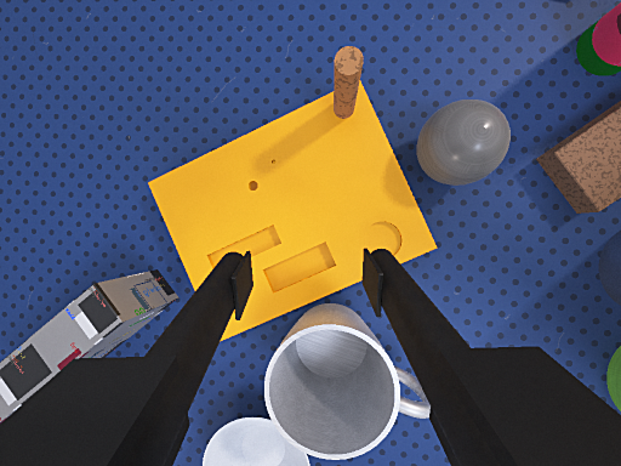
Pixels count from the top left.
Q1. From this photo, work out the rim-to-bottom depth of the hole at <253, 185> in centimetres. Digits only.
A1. 0.6

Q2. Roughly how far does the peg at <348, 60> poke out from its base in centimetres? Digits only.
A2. 6.8

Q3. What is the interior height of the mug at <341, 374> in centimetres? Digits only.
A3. 8.0

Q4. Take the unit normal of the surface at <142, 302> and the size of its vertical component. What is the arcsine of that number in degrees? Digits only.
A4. 0

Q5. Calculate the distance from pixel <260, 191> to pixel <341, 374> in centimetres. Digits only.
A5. 19.2

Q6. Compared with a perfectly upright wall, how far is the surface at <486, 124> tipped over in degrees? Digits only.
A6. 81

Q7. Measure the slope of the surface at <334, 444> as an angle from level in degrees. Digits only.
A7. 87

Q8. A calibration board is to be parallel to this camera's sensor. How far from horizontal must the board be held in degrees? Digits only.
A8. 4

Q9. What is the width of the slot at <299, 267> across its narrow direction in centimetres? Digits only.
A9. 2.4

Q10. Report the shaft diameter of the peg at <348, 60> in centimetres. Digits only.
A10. 1.9

